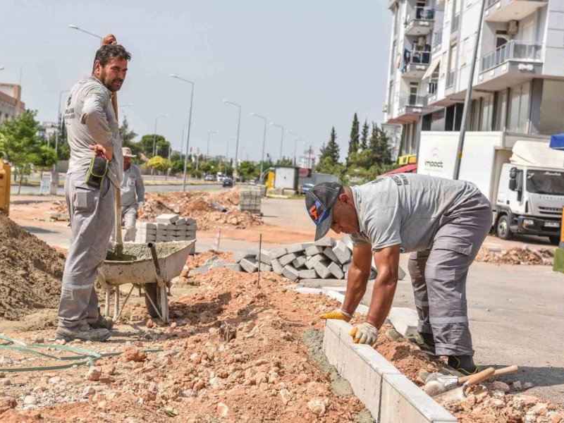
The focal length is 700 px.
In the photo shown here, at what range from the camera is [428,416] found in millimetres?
3336

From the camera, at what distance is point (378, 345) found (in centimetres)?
548

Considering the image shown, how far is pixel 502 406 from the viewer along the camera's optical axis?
4343 millimetres

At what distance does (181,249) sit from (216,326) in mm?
1006

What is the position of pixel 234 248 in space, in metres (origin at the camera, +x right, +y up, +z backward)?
(-1.16, -0.90, -16.97)

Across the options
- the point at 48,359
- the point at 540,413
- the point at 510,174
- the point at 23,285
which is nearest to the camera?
the point at 540,413

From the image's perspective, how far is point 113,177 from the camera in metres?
5.85

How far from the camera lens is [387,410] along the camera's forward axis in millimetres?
3910

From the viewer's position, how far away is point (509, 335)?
7309 millimetres

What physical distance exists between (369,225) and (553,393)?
6.01ft

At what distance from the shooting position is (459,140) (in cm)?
2594

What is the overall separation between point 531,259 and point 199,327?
41.1ft

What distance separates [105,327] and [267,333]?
1628 mm

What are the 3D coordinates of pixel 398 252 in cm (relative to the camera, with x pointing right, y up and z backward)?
(76, -27, -454)

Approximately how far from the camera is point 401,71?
2127 inches

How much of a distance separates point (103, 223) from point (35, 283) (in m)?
2.35

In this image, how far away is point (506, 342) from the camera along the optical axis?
6.89 metres

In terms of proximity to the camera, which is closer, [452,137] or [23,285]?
[23,285]

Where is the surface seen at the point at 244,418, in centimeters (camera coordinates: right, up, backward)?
(-22, -118, -397)

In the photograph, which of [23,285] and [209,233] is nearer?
[23,285]

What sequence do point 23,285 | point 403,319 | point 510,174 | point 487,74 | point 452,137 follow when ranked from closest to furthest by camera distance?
1. point 403,319
2. point 23,285
3. point 510,174
4. point 452,137
5. point 487,74

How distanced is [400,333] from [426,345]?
41 cm

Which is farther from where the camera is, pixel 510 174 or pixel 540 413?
pixel 510 174
